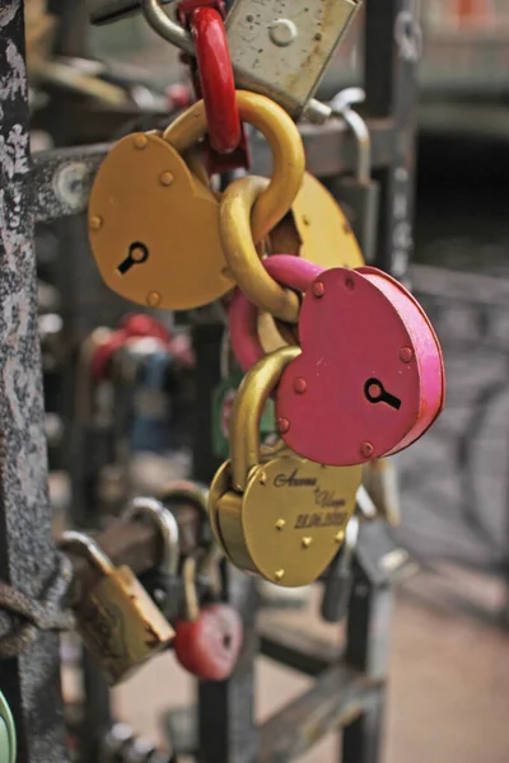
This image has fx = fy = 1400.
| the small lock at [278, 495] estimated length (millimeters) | 79 |
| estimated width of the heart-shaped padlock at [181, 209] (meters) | 0.066 |
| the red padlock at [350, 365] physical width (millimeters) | 57 |
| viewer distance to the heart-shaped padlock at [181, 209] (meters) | 0.502 |
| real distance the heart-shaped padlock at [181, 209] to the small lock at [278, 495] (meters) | 0.108 |
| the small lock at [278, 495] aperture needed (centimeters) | 5.4 |
